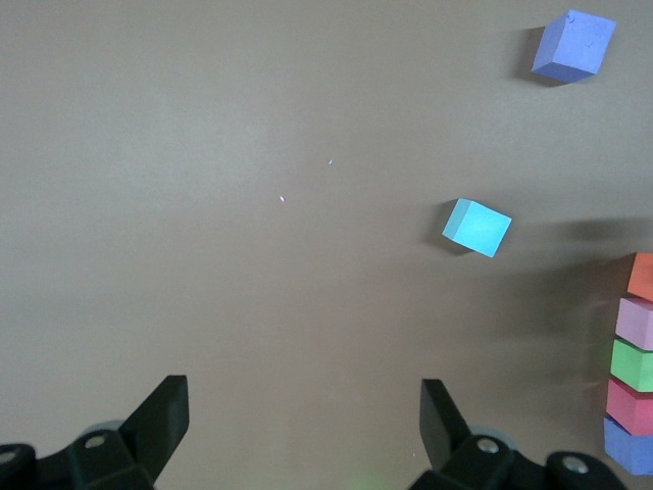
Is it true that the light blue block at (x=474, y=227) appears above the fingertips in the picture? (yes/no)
Yes
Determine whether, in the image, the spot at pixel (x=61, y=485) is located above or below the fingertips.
Below
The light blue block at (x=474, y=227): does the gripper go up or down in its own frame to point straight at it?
Up
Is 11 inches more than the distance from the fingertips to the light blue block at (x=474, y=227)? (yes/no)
No
